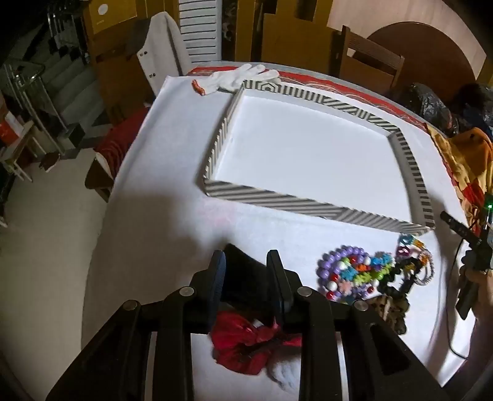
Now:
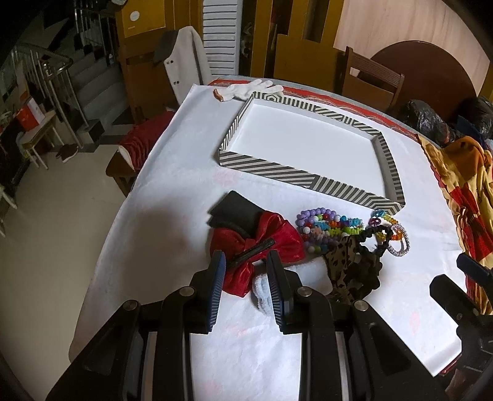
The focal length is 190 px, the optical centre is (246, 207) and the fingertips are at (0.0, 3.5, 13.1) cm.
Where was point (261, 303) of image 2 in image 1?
[281, 385]
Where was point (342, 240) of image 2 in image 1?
[373, 292]
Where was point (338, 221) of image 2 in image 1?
[368, 265]
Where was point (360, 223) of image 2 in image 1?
[390, 258]
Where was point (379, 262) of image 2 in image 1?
[406, 301]
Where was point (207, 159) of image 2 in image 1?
[189, 185]
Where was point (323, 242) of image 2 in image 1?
[350, 297]
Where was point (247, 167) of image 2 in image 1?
[247, 199]
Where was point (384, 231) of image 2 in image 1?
[413, 263]
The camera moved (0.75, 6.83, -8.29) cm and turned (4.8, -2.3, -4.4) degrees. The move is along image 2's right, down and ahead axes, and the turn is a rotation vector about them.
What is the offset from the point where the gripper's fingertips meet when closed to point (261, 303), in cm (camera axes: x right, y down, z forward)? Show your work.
In image 1: (281, 385)
Lens distortion: too large to triangulate
Estimated depth ≈ 18.0 cm
Right of the camera ≈ 1.5 cm
Down from the camera ≈ 10.1 cm
Offset = (right, down, depth) - fingertips = (1.5, 10.1, 18.0) - (0.0, 3.5, 13.1) = (1.5, 6.6, 4.9) cm
Would the fingertips close on that exact spot? no
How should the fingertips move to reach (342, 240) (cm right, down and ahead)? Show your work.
In image 1: (373, 292)
Lens distortion: too large to triangulate
Estimated depth ≈ 20.5 cm
Right of the camera ≈ 11.5 cm
Down from the camera ≈ 4.0 cm
Offset = (right, down, depth) - fingertips = (11.5, 4.0, 20.5) - (0.0, 3.5, 13.1) = (11.5, 0.5, 7.4) cm
Would the fingertips close on that exact spot? no
